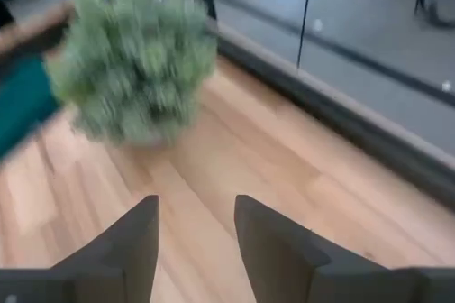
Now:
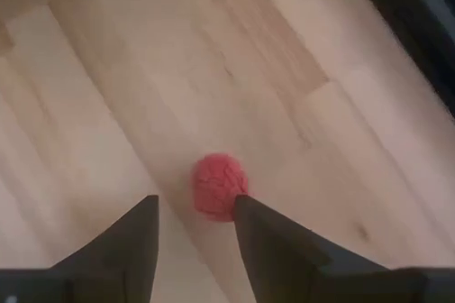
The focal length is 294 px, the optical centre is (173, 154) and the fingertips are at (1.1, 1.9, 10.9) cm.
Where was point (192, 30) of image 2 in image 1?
[239, 161]
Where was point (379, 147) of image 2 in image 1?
[366, 205]
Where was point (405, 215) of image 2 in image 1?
[399, 243]
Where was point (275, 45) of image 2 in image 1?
[285, 161]
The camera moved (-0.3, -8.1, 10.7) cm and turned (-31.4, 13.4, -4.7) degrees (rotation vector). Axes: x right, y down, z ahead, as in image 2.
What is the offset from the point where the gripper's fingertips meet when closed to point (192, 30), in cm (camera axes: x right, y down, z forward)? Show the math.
Same point in image 1: (239, 161)
Lens distortion: small
Without the rotation = (239, 161) rotated by (31.4, -13.4, 4.7) degrees = (178, -11)
Parallax in y = -11 − 30 = -41 px
Pixels from centre = -11 − 154 = -165 px
Depth = (focal length × move down − pixels from centre × move ahead) ÷ parallax = (294 × (-8.1) − (-165) × 10.7) ÷ (-41) = (-2381.4 − (-1765.5)) ÷ (-41) = -615.9 ÷ (-41) = 15.0 cm
Right of the camera = (x − centre x) × depth ÷ focal length = (192 − 173) × 15.0 ÷ 294 = 1.0 cm
Down from the camera = (y − centre y) × depth ÷ focal length = (30 − 154) × 15.0 ÷ 294 = -6.3 cm
Offset = (right, down, depth) − fingertips = (1.0, -6.3, 15.0) − (1.1, 1.9, 10.9) = (-0.1, -8.2, 4.1) cm
Would closing now pinch that exact spot? no
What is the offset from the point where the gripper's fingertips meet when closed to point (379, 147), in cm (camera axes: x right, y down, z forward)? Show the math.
Same point in image 1: (366, 205)
Lens distortion: small
Without the rotation = (366, 205) rotated by (31.4, -13.4, 4.7) degrees = (286, 53)
Parallax in y = 53 − 147 = -94 px
Pixels from centre = 53 − 154 = -101 px
Depth = (focal length × move down − pixels from centre × move ahead) ÷ parallax = (294 × (-8.1) − (-101) × 10.7) ÷ (-94) = (-2381.4 − (-1080.7)) ÷ (-94) = -1300.7 ÷ (-94) = 13.8 cm
Right of the camera = (x − centre x) × depth ÷ focal length = (379 − 173) × 13.8 ÷ 294 = 9.7 cm
Down from the camera = (y − centre y) × depth ÷ focal length = (147 − 154) × 13.8 ÷ 294 = -0.3 cm
Offset = (right, down, depth) − fingertips = (9.7, -0.3, 13.8) − (1.1, 1.9, 10.9) = (8.6, -2.2, 2.9) cm
Would closing now pinch that exact spot? no
